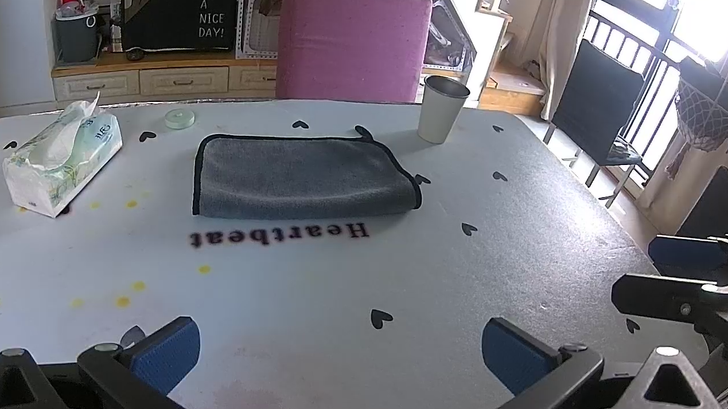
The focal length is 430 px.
### Scanning the photo from the right edge inward, does the tissue pack show up earlier than the metal cup?
No

### With image x growing to the right, if the target is the metal cup and the gripper is at the tissue pack, is the error (target x minus gripper x) positive or negative?
Positive

